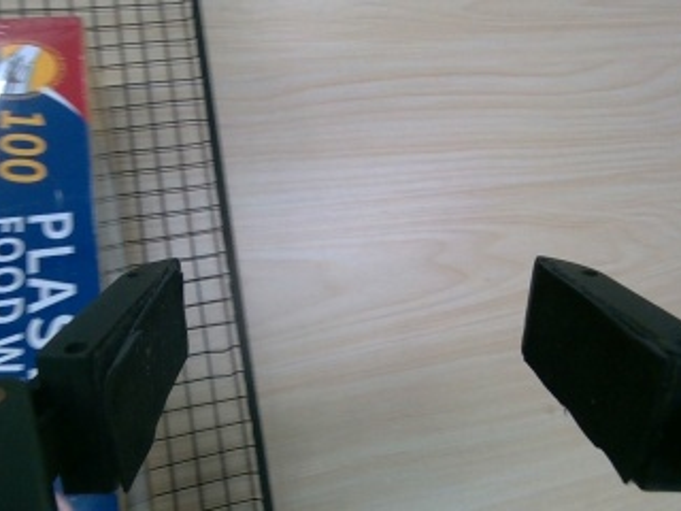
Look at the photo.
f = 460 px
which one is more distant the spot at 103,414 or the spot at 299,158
the spot at 299,158
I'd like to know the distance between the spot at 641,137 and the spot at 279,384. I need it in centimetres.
30.2 cm
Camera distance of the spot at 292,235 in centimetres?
26.5 cm
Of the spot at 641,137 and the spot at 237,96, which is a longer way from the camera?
the spot at 641,137
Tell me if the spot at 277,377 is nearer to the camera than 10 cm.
no
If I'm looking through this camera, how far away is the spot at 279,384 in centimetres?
24.8 cm
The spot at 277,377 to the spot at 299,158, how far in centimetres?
12.7 cm
